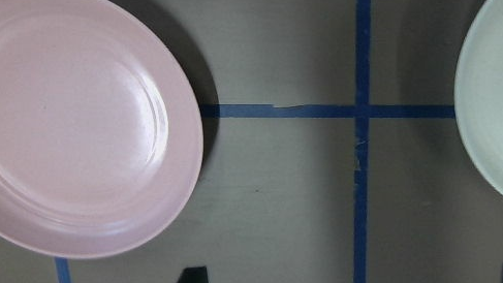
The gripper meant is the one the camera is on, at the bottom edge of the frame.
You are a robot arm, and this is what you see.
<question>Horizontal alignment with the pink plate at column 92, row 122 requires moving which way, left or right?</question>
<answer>left</answer>
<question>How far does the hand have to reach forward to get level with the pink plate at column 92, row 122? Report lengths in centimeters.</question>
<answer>19.3</answer>
